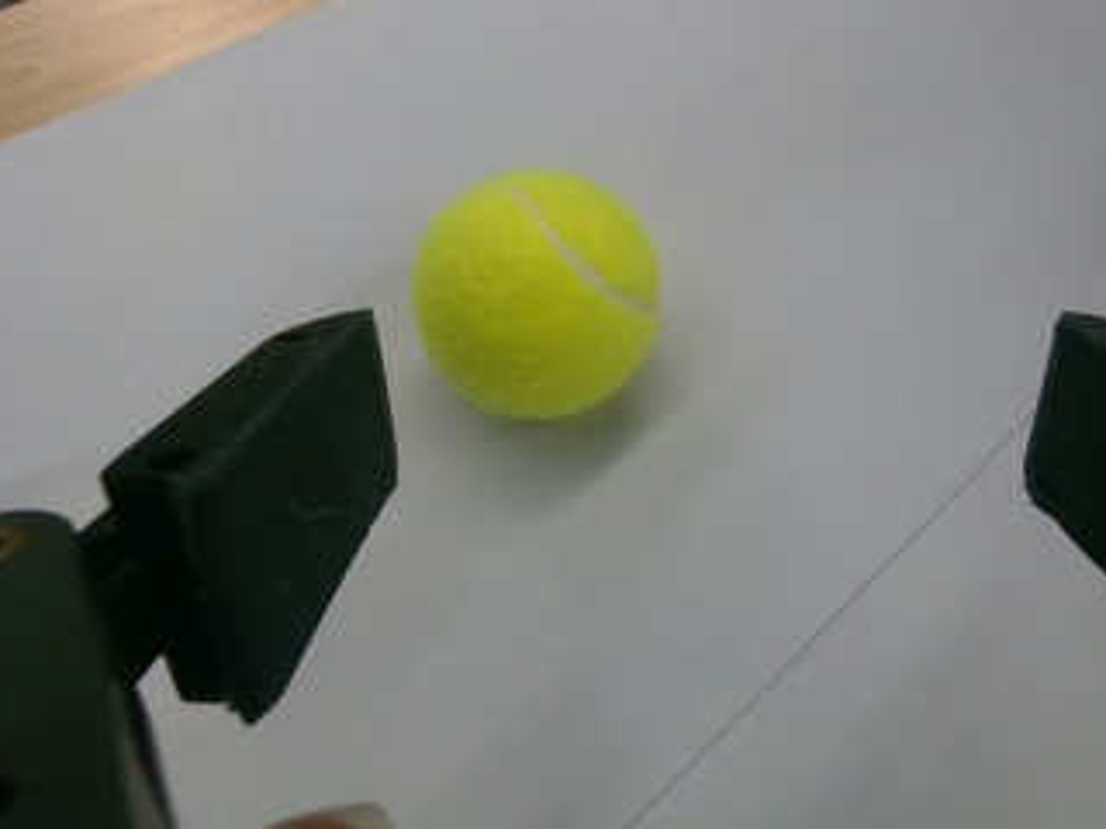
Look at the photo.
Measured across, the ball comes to 0.061 m.
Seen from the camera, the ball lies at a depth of 0.172 m.
